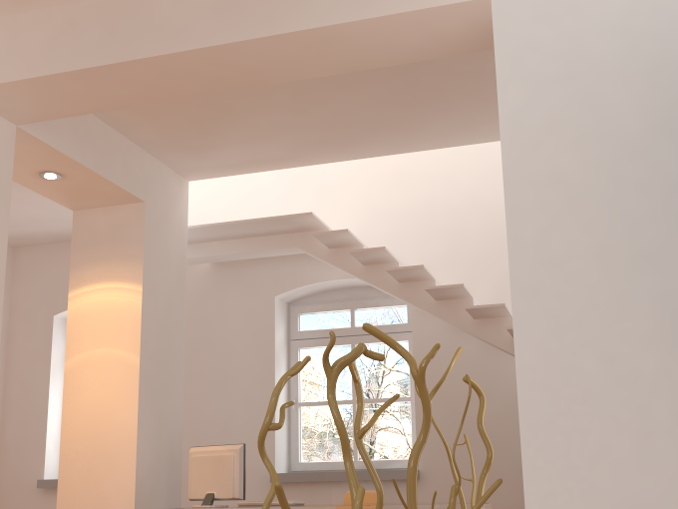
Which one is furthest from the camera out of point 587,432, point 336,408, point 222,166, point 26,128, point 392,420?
point 392,420

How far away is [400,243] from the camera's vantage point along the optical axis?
8.06m

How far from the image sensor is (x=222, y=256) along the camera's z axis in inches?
311

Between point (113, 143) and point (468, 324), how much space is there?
304cm

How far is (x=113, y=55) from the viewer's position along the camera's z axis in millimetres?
4581

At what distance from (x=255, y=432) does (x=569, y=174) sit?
281 inches

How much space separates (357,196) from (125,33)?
3969 mm

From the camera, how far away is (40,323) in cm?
901

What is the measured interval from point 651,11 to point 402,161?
7049mm

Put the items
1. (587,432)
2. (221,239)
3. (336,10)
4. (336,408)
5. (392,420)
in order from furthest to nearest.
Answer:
1. (392,420)
2. (221,239)
3. (336,10)
4. (336,408)
5. (587,432)

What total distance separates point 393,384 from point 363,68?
5.80 meters

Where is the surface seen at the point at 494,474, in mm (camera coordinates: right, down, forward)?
(1290, 1829, 7313)

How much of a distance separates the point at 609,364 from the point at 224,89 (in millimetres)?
4012

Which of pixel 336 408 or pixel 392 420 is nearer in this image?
pixel 336 408

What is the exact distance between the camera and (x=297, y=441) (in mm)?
8238

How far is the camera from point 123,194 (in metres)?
6.53

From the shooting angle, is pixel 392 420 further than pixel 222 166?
Yes

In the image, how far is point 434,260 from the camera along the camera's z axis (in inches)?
312

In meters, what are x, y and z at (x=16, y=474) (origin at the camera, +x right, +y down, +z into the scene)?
(-3.17, 2.16, 8.68)

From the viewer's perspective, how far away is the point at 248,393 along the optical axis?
8.15m

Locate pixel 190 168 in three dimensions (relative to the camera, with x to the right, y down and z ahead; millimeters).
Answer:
(-1195, -696, 7161)

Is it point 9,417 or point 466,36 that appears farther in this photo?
point 9,417

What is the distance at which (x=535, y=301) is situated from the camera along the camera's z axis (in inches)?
46.3
